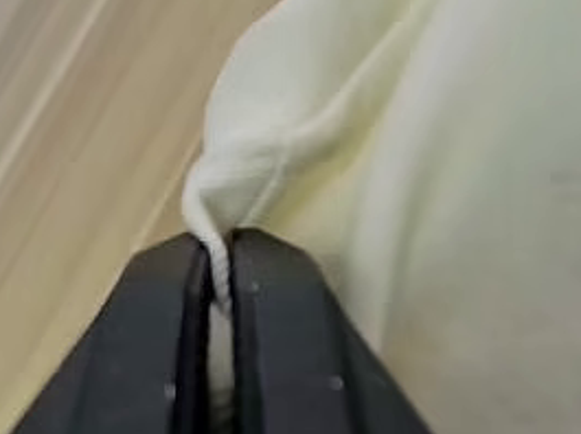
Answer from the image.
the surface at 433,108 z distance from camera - 4 inches
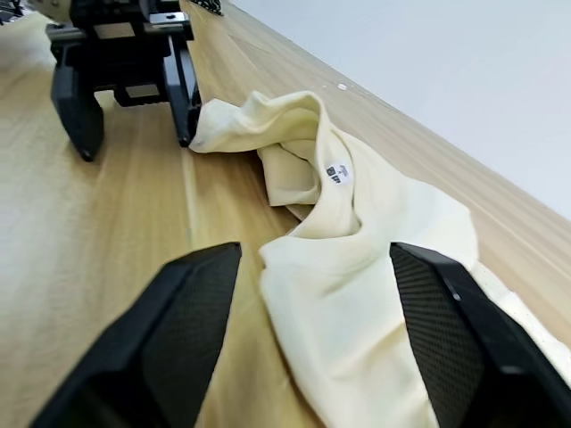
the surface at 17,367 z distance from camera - 4 inches
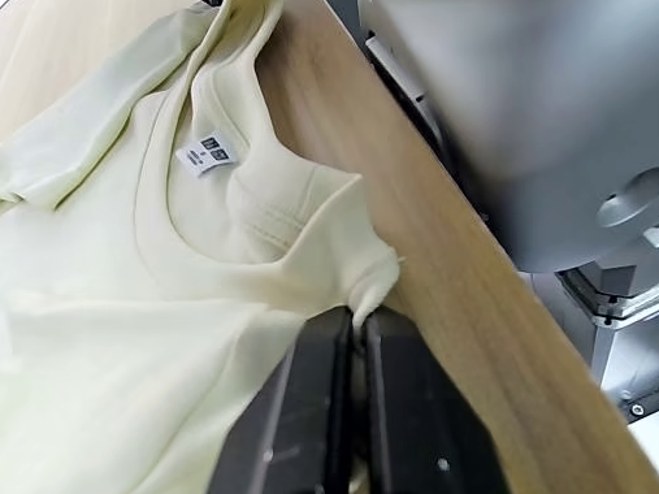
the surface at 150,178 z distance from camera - 7 inches
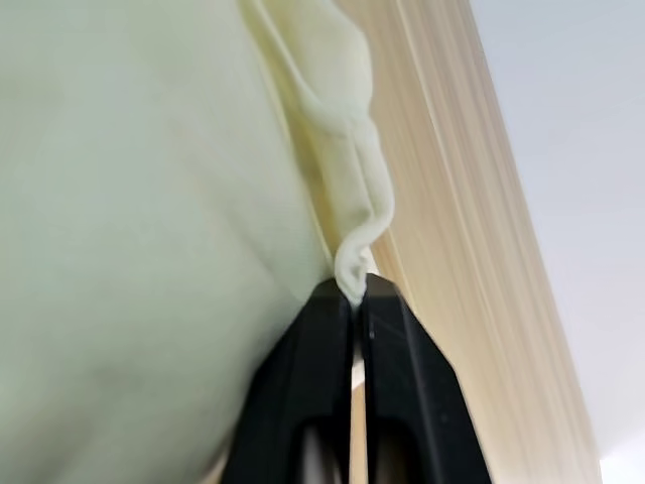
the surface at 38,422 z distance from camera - 4 inches
